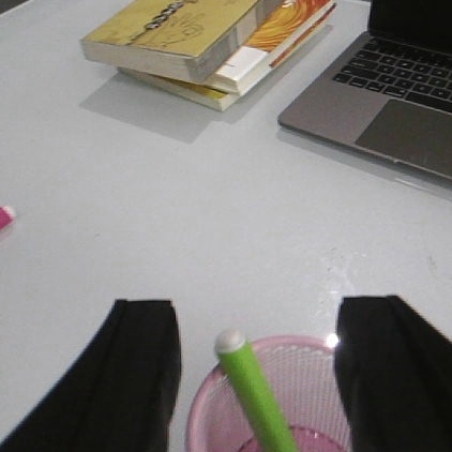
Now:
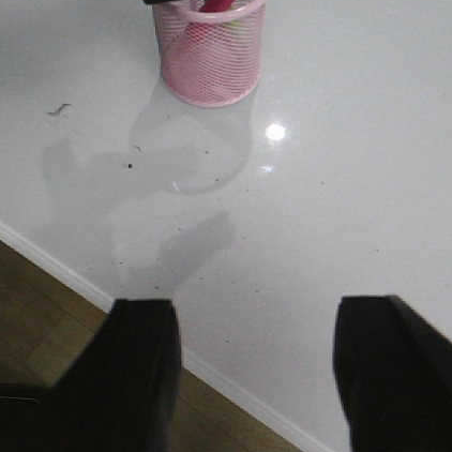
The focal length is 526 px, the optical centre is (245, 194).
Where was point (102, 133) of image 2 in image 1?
out of view
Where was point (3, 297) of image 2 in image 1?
out of view
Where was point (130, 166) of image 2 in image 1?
out of view
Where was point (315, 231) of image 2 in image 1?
out of view
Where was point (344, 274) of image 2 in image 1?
out of view
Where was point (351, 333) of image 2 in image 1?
on the gripper
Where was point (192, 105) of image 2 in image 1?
out of view
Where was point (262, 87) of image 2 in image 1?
out of view
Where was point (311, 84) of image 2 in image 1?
out of view
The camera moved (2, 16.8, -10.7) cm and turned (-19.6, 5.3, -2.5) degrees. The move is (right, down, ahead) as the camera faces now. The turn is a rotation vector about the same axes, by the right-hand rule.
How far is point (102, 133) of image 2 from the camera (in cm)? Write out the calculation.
In image 1: out of view, so can't triangulate
Estimated depth ≈ 39.9 cm
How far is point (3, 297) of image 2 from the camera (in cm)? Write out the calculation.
In image 1: out of view, so can't triangulate
Estimated depth ≈ 106.6 cm
